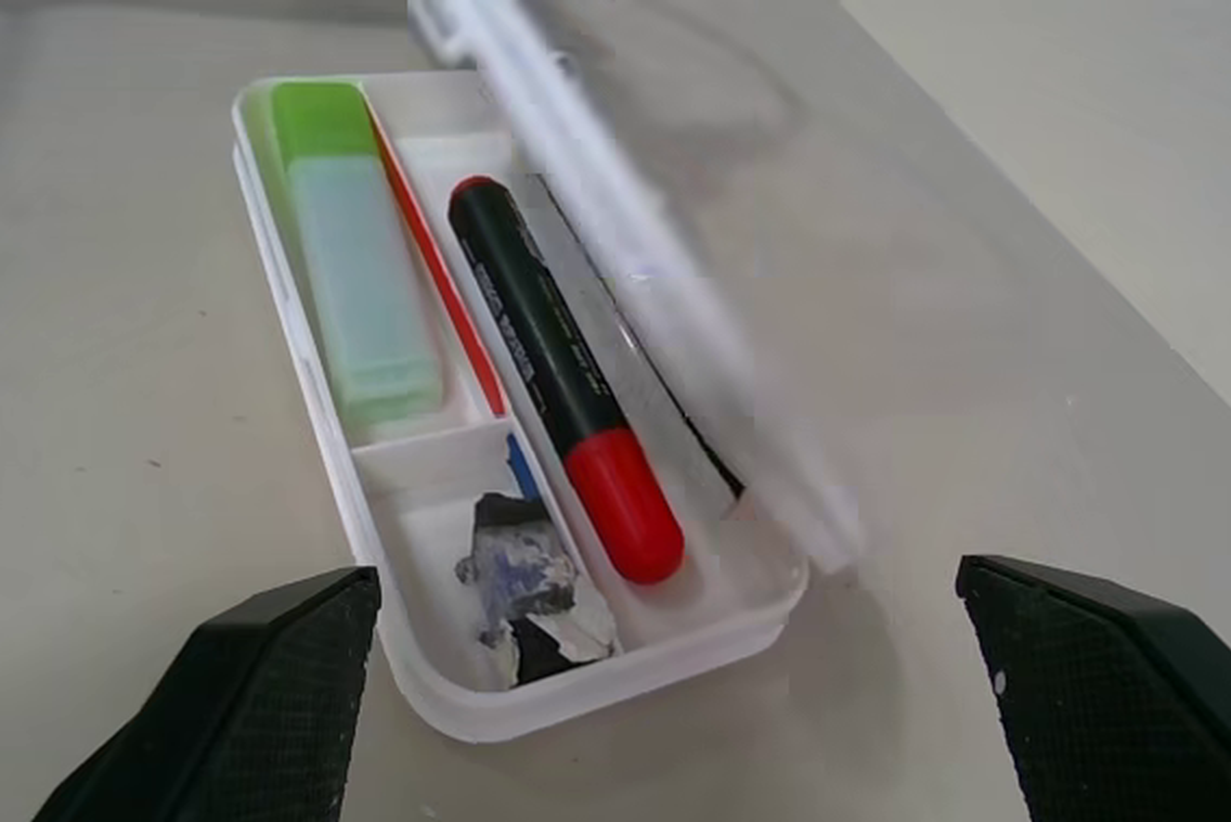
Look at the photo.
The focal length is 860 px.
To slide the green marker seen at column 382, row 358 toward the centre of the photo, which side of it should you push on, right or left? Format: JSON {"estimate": "left"}
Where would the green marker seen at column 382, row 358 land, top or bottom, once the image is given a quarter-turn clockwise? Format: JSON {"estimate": "top"}
